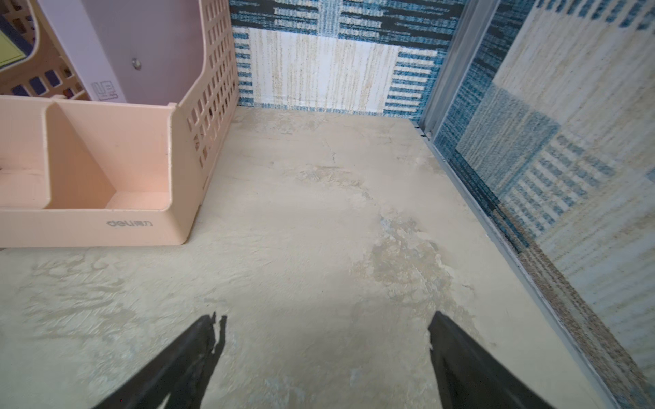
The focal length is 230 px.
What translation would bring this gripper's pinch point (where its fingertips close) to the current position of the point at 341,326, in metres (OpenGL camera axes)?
(0.013, -0.039, -0.084)

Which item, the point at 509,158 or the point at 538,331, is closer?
the point at 538,331

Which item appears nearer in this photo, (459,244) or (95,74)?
(95,74)

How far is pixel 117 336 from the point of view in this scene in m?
0.158

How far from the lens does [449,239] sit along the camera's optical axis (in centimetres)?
25.1

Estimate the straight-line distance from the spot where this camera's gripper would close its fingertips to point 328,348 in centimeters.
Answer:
8.7

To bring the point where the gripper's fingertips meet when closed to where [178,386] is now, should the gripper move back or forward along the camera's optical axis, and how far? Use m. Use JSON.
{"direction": "back", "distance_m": 0.020}

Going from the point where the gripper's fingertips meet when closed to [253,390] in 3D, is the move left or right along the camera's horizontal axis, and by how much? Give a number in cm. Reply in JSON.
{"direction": "left", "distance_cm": 4.6}

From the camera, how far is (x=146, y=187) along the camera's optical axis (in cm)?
23.2

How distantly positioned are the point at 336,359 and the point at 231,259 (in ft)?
0.378

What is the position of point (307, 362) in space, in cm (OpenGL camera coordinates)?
(-1.2, -10.4, -16.0)

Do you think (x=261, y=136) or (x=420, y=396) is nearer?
(x=420, y=396)

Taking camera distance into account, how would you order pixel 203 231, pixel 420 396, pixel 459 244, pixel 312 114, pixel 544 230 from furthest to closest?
1. pixel 312 114
2. pixel 544 230
3. pixel 459 244
4. pixel 203 231
5. pixel 420 396

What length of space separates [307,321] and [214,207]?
14.6 cm

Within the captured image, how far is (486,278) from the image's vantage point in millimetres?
224

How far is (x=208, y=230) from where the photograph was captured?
0.223m

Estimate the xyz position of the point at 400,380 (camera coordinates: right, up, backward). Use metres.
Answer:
(0.053, -0.115, -0.159)

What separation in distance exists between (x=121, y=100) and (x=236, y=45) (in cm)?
24.9

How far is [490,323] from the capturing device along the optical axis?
194 mm

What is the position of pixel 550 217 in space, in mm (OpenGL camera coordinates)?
(263, -16, -266)

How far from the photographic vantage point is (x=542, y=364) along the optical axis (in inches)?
6.99

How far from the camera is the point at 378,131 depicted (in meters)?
0.394

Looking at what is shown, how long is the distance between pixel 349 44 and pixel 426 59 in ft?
0.465

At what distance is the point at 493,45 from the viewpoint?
1.124ft

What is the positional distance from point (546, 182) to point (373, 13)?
330 millimetres

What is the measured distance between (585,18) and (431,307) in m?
0.316

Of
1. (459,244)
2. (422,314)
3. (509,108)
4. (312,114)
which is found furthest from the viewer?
(312,114)
